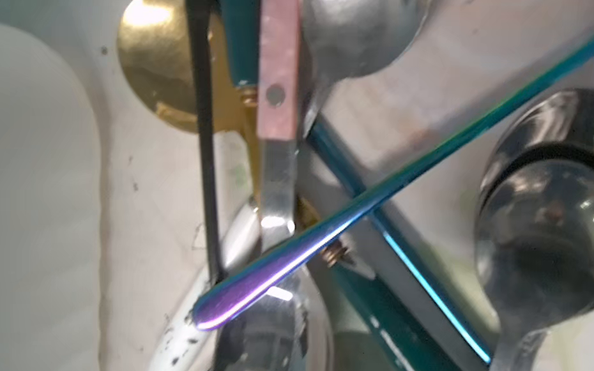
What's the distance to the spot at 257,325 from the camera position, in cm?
Maybe 13.9 centimeters.

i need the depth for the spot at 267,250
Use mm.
It's about 137 millimeters away.

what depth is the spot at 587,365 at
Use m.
Somewhere near 0.119 meters.

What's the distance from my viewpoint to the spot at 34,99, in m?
About 0.145 meters.

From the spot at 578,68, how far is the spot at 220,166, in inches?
The distance is about 4.7 inches.

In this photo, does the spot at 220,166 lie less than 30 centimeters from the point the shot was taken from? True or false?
true

